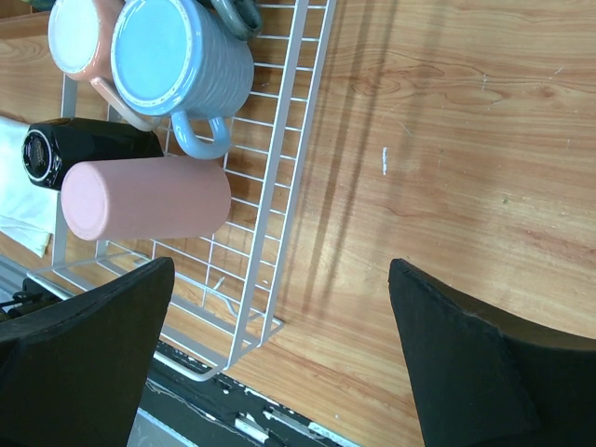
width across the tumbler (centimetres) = 7
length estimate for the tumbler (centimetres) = 14
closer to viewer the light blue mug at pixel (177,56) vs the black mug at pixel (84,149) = light blue mug
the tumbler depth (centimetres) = 29
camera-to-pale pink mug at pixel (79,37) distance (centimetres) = 32
